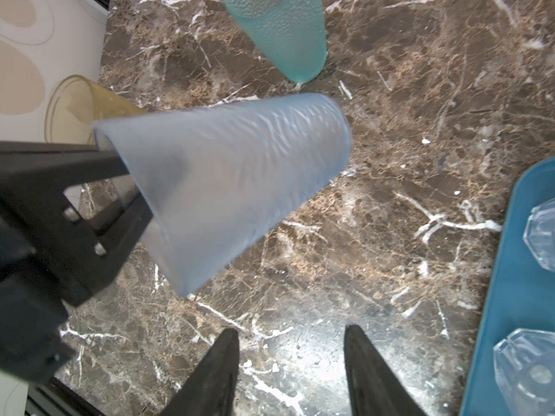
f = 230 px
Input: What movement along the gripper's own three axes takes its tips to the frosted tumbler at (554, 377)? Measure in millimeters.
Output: Right: 158 millimeters, down: 61 millimeters and forward: 22 millimeters
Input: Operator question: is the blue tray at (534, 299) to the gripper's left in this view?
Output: No
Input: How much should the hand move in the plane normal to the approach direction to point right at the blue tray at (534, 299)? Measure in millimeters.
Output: Right: 209 millimeters and down: 69 millimeters
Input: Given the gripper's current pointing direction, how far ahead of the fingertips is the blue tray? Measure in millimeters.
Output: Around 86 millimeters
